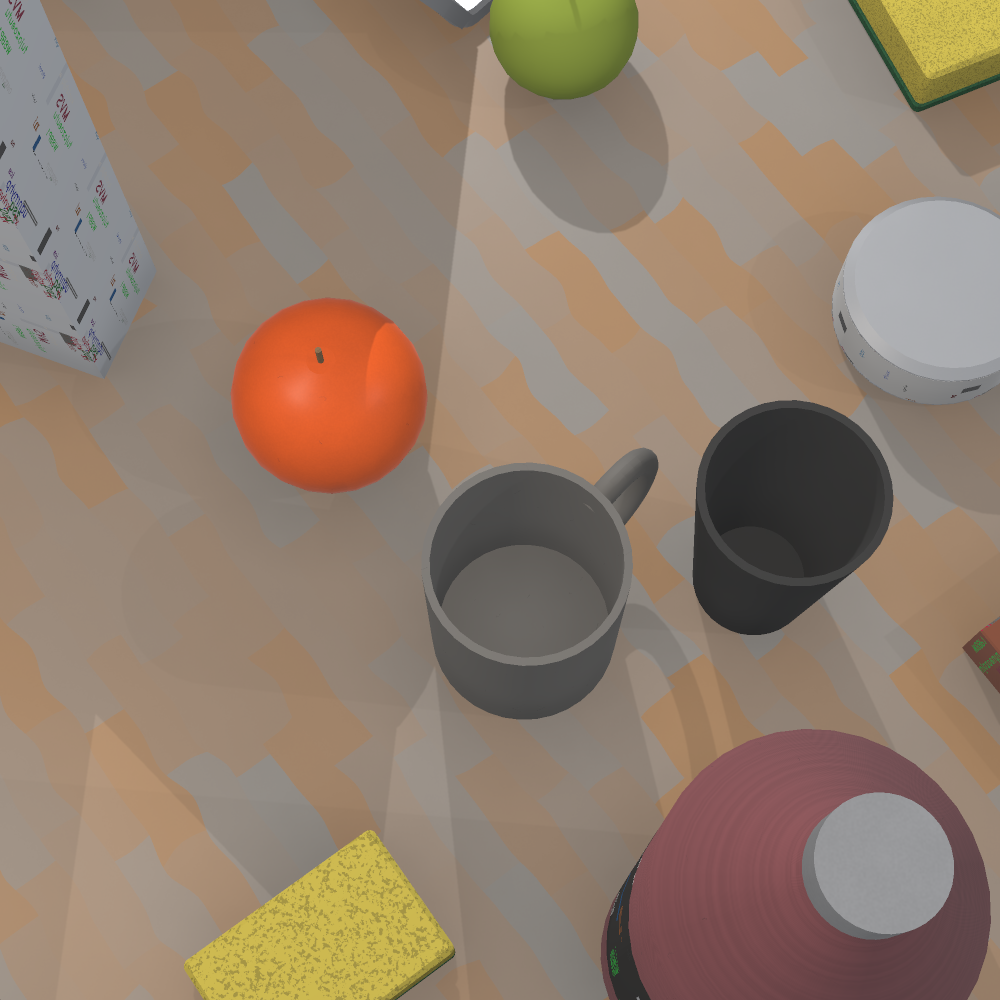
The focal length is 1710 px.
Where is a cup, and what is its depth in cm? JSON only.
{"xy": [784, 512], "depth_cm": 69.3}
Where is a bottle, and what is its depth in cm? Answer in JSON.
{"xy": [803, 882], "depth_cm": 38.2}
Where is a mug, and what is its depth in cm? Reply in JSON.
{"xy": [532, 582], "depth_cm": 70.6}
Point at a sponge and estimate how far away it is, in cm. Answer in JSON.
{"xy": [329, 936], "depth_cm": 63.9}
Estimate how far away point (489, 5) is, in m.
0.791
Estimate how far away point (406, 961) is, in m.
0.636
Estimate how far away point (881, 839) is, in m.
0.369
